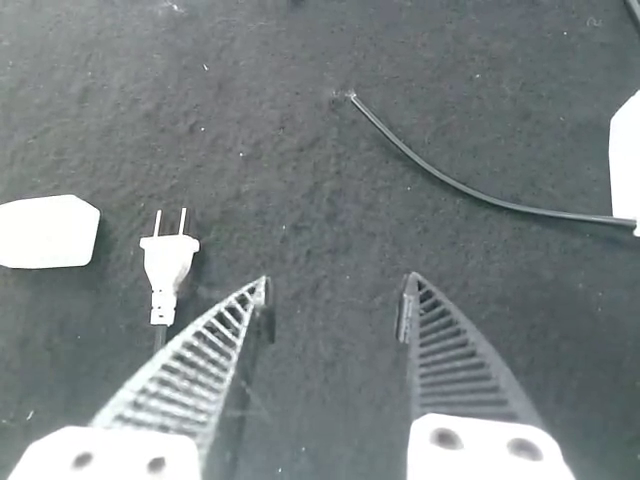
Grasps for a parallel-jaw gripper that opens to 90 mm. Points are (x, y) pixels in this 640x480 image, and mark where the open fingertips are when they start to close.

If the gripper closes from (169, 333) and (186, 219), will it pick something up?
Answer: No

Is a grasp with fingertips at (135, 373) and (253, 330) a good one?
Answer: No

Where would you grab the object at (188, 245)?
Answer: [[124, 294], [233, 252]]

